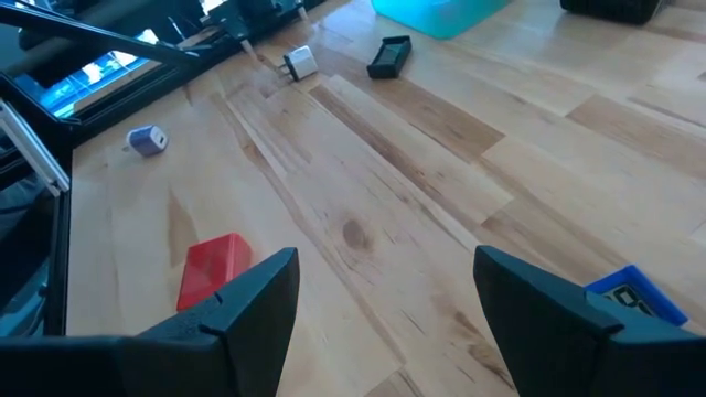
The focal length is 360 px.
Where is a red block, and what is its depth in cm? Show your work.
Position in the image: (218, 258)
Edges: (181, 284), (243, 241)
Size in pixels = √((243 − 181)² + (284 − 241)²) = 75 px
Real size ≈ 5.5 cm
Depth = focal length × real size / size in pixels = 360 × 5.5 / 75 = 26.4 cm
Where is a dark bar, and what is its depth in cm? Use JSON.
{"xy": [42, 22], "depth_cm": 45.5}
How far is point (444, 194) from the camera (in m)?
0.284
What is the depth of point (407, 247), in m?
0.264
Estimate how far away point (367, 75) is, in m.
0.424
